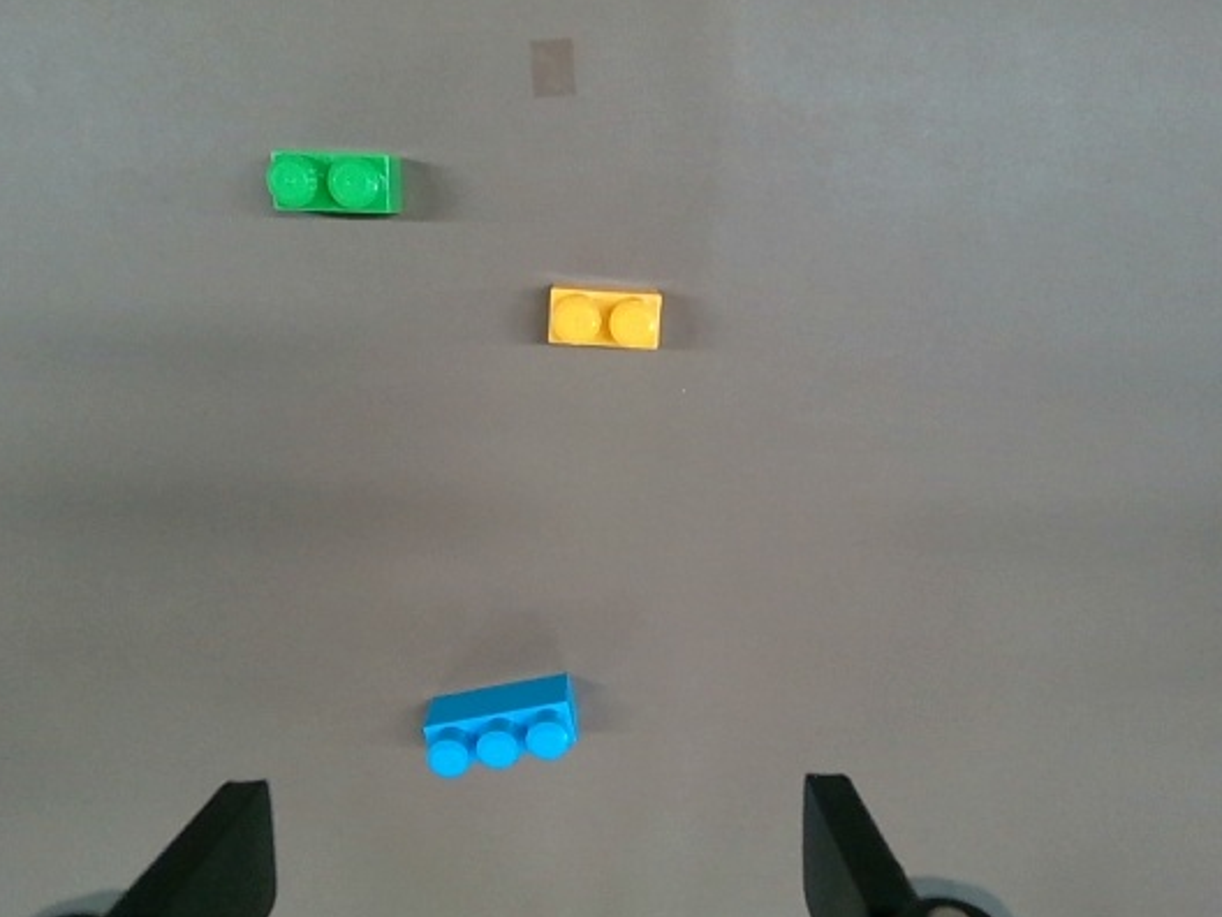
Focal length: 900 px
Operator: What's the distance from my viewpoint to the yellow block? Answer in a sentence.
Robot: The yellow block appears at a camera distance of 0.505 metres.
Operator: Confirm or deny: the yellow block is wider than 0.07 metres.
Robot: no
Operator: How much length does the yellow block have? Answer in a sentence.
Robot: The actual length of the yellow block is close to 0.061 metres.
